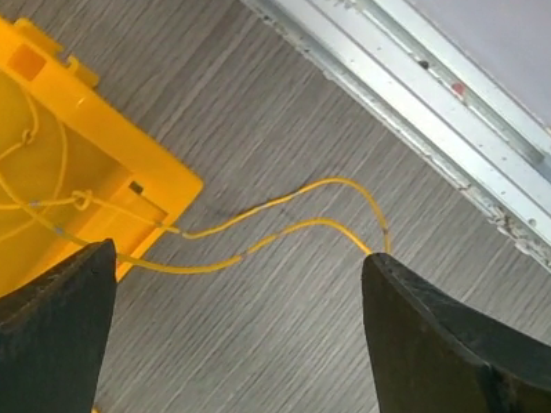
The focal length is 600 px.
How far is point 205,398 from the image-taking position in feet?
0.783

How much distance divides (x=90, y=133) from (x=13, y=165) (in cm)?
7.9

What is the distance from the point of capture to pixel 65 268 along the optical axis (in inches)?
4.82

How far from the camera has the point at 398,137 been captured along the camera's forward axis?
9.38 inches

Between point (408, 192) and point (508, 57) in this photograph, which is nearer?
point (408, 192)

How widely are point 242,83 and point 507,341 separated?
0.157m

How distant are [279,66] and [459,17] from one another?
0.300 feet

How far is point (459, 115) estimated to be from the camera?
28.6cm

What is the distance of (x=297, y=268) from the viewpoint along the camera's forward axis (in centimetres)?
23.8

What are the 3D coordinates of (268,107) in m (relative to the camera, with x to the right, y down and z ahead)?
(-0.003, -0.038, 0.227)

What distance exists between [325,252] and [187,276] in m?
0.055

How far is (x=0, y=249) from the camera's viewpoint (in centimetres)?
21.5

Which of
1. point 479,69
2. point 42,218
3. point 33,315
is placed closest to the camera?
point 33,315

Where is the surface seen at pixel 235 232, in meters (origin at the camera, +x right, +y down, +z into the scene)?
(-0.016, 0.010, 0.232)

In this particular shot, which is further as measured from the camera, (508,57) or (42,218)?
(508,57)

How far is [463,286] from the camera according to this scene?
25.2 cm

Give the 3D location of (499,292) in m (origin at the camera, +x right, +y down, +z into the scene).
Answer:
(0.093, 0.036, 0.255)

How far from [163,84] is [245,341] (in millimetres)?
105

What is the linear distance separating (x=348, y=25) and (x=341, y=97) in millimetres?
57

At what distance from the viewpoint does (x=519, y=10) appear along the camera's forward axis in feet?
0.738

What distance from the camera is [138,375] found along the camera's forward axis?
0.763 ft

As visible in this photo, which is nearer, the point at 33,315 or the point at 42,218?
the point at 33,315

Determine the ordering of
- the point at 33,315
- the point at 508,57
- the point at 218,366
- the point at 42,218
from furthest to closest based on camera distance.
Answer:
the point at 508,57 → the point at 218,366 → the point at 42,218 → the point at 33,315
